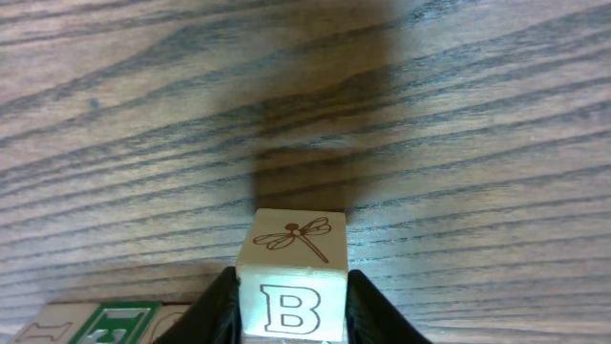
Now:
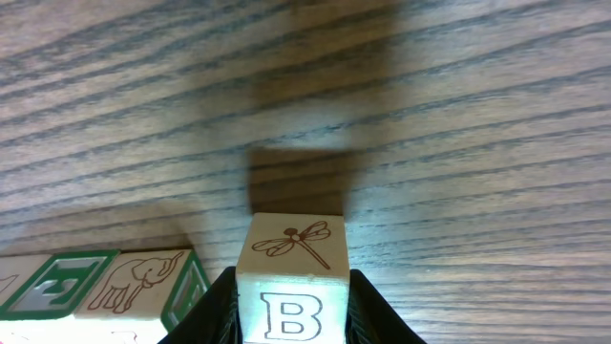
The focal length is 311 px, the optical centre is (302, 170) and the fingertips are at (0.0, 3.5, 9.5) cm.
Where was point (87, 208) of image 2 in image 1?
[139, 264]
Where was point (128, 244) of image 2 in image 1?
[170, 297]
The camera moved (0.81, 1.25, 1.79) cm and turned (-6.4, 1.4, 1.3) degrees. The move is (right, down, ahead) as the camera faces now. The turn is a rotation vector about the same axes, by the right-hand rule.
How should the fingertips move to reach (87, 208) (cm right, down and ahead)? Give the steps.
Same point in image 1: (139, 264)
Lens distortion: small
Without the rotation = (139, 264) rotated by (6.4, -1.4, -1.3) degrees = (136, 232)
Shift in x = 136 - 87 = 49 px
Pixels from centre = 136 - 302 = -166 px
Depth = (focal length * move right - pixels from centre * move ahead) / shift = (311 * 0.81 - (-166) * 1.79) / 49 = (251.91 - (-297.14)) / 49 = 549.05 / 49 = 11.2 cm
Right of the camera ≈ -7.9 cm
Down from the camera ≈ 1.4 cm
Offset = (right, down, depth) - fingertips = (-7.9, 1.4, 11.2) - (0.0, 3.5, 9.5) = (-7.9, -2.1, 1.7) cm
If I closed now, would that point be between the fingertips? no
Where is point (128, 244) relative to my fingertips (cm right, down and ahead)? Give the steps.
Same point in image 1: (170, 297)
Lens distortion: small
Without the rotation = (170, 297) rotated by (6.4, -1.4, -1.3) degrees = (169, 262)
Shift in x = 169 - 128 = 41 px
Pixels from centre = 169 - 302 = -133 px
Depth = (focal length * move right - pixels from centre * move ahead) / shift = (311 * 0.81 - (-133) * 1.79) / 41 = (251.91 - (-238.07)) / 41 = 489.98 / 41 = 12.0 cm
Right of the camera = (x - centre x) * depth / focal length = (128 - 302) * 12.0 / 311 = -6.7 cm
Down from the camera = (y - centre y) * depth / focal length = (244 - 170) * 12.0 / 311 = 2.9 cm
Offset = (right, down, depth) - fingertips = (-6.7, 2.9, 12.0) - (0.0, 3.5, 9.5) = (-6.7, -0.6, 2.5) cm
If I closed now, would that point be between the fingertips? no
